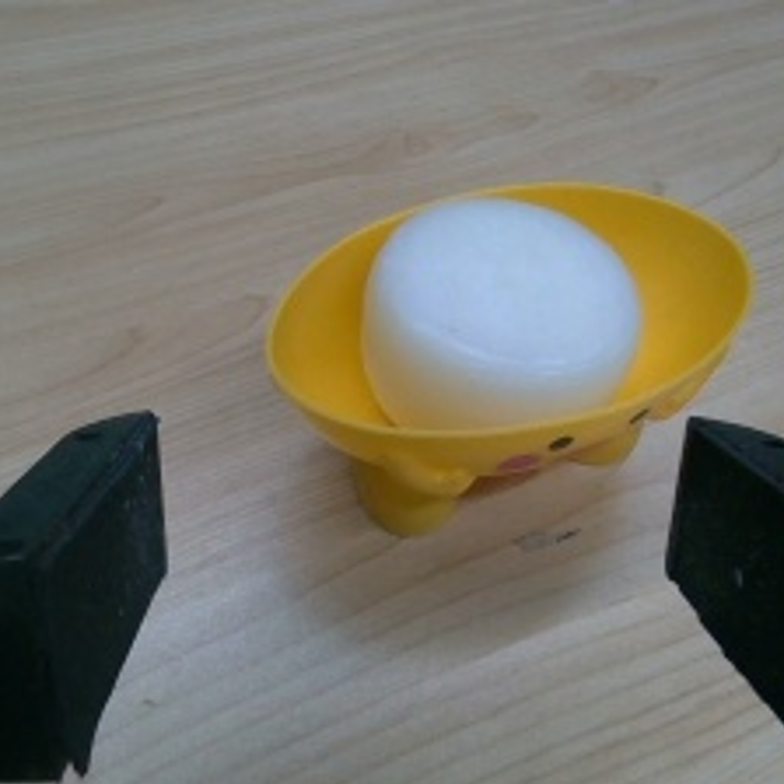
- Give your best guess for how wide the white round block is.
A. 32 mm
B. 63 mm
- B
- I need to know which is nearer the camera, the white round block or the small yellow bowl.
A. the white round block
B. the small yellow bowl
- A
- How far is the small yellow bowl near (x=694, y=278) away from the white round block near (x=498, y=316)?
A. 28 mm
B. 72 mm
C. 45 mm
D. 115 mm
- B
